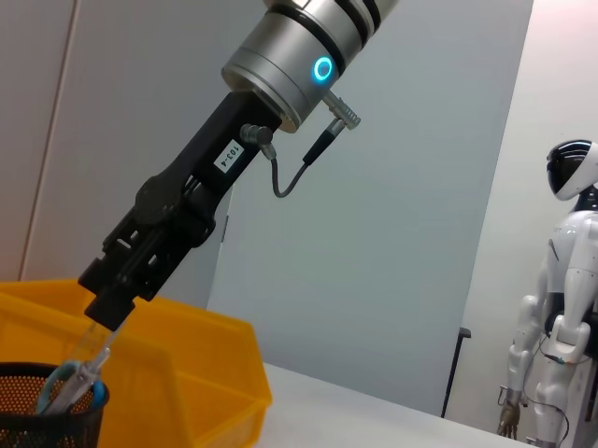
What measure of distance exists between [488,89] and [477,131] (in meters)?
0.065

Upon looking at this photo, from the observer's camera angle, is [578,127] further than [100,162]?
Yes

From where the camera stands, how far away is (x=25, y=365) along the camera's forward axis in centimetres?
35.2

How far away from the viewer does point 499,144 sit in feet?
2.888

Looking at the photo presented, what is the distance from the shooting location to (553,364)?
1681mm

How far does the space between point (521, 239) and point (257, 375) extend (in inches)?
87.17

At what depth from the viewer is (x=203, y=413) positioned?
51.3 cm

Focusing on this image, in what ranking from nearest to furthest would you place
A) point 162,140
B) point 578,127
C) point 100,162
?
point 100,162 < point 162,140 < point 578,127

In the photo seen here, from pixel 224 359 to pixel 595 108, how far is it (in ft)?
7.872

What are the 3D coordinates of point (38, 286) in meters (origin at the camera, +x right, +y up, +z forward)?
(-0.223, -0.053, 0.505)

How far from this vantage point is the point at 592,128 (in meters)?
2.410

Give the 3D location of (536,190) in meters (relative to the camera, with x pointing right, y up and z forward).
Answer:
(1.048, 0.153, 2.463)

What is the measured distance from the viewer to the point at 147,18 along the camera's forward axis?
2.017 feet

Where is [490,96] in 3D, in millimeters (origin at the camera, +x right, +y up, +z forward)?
(302, 199, 876)

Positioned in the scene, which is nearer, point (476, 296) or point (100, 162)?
point (100, 162)

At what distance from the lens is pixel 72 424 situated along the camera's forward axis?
29.5 centimetres

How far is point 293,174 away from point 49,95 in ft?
1.465

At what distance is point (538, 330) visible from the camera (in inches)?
83.55

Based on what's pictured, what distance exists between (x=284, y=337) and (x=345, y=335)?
96 mm

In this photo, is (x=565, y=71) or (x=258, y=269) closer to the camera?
(x=258, y=269)

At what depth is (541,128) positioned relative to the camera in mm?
2472

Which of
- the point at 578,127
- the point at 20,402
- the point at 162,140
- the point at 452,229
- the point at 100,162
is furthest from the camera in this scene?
the point at 578,127

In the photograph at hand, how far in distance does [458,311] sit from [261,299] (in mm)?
307
